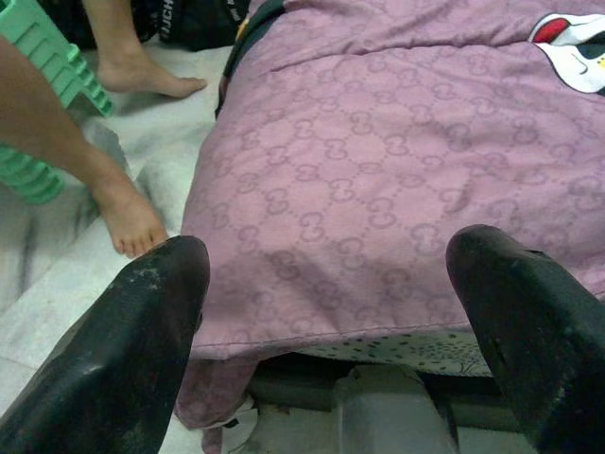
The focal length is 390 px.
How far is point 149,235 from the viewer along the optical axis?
0.695 m

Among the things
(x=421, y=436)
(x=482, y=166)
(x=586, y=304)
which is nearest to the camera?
(x=586, y=304)

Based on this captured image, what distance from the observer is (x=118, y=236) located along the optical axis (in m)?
0.689

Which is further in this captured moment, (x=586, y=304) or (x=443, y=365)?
(x=443, y=365)

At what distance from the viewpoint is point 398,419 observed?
240mm

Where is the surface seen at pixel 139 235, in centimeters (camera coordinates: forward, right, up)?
(68.7, -29.3, -2.0)

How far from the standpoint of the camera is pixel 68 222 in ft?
2.571

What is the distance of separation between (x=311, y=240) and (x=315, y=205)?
2.0cm

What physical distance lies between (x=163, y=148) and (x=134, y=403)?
86.9cm

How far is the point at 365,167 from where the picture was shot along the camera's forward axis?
20.5 centimetres

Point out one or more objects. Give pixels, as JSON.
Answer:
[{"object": "green stool", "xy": [37, 58]}]

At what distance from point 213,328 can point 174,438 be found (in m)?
0.446

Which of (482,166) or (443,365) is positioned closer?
(482,166)

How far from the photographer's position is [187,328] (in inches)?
3.33

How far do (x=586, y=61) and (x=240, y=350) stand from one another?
27.5cm

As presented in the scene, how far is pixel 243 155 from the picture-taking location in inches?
9.20

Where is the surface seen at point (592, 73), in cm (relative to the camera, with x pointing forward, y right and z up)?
(23.4, 17.6, 9.2)

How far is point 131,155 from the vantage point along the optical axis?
33.66 inches
